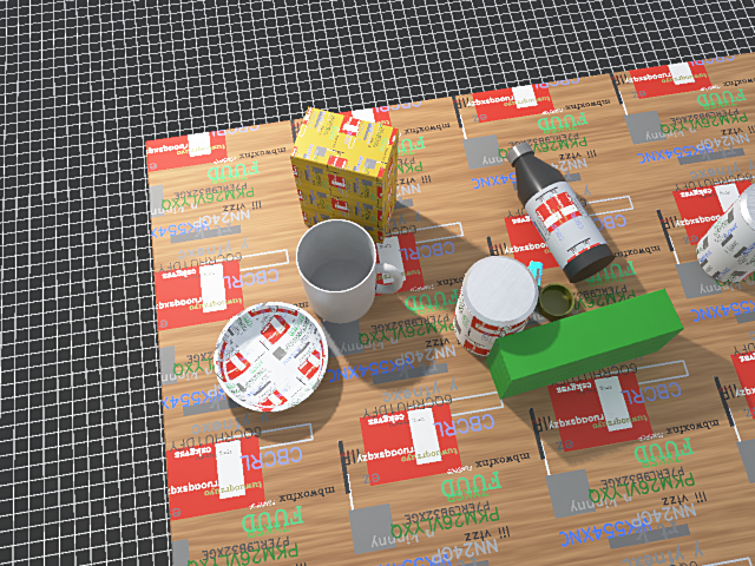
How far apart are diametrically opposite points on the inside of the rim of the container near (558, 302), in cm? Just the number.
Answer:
3
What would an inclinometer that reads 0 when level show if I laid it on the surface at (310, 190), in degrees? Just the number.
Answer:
90
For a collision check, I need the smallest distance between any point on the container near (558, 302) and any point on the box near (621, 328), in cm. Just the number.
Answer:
2
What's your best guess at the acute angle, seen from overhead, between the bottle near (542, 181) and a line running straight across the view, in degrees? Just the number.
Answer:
65
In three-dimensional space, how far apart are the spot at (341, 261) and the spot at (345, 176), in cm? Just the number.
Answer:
14
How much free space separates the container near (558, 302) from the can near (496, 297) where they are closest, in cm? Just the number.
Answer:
2
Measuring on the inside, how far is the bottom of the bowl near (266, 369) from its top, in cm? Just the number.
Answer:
3
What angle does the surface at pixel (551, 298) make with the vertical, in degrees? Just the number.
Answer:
90
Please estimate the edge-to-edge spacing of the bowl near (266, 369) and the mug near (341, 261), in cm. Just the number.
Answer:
1
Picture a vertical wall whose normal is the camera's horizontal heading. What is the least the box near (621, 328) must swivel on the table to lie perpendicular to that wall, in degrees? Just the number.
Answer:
74
